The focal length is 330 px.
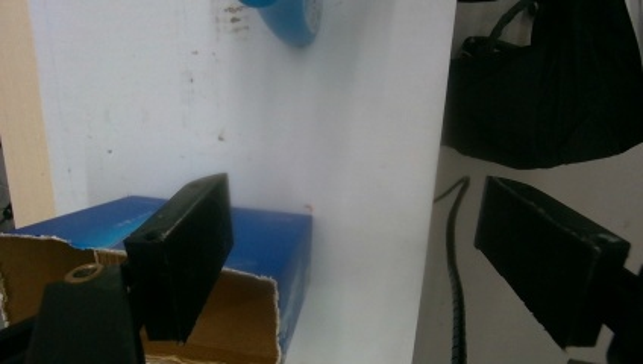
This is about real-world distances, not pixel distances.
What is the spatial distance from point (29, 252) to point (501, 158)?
0.58 metres

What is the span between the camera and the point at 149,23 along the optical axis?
38.5 cm

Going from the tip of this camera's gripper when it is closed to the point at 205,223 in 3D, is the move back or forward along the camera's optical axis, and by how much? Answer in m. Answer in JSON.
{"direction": "back", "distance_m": 0.025}

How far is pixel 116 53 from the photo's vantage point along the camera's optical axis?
1.306 ft

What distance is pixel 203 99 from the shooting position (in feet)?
1.30

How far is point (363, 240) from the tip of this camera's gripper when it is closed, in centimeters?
30.1

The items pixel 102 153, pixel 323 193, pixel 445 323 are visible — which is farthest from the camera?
pixel 445 323

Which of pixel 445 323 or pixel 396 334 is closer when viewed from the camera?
pixel 396 334

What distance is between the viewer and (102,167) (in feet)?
1.42

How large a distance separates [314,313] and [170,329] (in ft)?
1.27

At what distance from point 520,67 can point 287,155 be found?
1.132 ft

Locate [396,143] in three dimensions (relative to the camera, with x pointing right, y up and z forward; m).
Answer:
(0.085, 0.045, 0.376)

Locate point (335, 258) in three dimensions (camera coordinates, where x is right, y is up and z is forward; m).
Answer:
(0.018, -0.096, 0.414)

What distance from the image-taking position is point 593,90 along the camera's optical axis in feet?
1.37

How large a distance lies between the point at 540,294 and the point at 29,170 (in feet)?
1.99

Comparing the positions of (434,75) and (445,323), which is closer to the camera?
(434,75)

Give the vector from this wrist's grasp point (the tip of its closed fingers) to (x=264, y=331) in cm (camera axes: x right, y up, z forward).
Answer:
(-6.8, -14.6, 22.4)

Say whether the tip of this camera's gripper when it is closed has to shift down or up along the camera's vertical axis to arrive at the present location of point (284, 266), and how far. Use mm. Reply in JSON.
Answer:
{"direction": "down", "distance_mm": 62}

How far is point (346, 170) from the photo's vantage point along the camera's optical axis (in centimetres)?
39.0

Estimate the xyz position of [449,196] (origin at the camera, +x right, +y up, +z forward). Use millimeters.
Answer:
(400, -44, 1030)

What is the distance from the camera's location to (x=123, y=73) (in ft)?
1.32

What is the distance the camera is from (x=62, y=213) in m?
0.46

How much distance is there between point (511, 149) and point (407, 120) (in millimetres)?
199

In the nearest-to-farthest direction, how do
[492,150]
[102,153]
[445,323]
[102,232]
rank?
[102,232] < [102,153] < [492,150] < [445,323]

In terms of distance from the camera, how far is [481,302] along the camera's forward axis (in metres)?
1.10

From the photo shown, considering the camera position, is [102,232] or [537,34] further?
[537,34]
